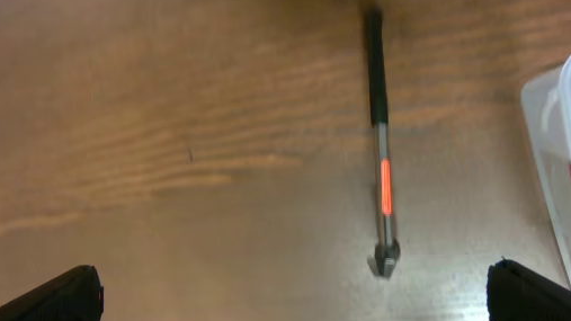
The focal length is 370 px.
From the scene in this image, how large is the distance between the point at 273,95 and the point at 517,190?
0.190m

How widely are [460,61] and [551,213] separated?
0.398 feet

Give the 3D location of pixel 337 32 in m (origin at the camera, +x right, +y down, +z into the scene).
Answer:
(0.039, -0.095, 0.267)

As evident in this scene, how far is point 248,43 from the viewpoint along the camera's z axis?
28.8 cm

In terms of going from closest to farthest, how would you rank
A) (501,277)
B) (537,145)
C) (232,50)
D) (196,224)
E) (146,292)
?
(501,277) < (537,145) < (232,50) < (196,224) < (146,292)

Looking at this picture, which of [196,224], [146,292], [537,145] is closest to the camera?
[537,145]

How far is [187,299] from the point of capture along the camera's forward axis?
1.080ft

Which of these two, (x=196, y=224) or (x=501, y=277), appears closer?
(x=501, y=277)

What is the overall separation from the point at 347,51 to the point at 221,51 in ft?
0.333

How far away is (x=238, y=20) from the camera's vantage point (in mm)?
288

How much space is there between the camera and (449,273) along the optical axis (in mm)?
262

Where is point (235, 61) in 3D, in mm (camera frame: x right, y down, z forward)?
(-39, -79, 292)

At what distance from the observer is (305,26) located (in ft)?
0.897

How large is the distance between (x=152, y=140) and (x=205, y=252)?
4.22 inches

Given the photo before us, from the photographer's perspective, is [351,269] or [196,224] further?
[196,224]

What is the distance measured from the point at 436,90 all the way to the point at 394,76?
0.102 feet

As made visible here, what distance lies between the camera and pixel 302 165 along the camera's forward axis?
28.6 centimetres

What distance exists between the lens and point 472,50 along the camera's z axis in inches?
9.53

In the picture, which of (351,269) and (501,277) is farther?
(351,269)

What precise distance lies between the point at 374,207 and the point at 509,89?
0.125 meters

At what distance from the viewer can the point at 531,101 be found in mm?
235

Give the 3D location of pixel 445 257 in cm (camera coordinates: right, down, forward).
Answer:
(11.7, 7.1, 26.2)

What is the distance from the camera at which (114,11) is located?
319 millimetres
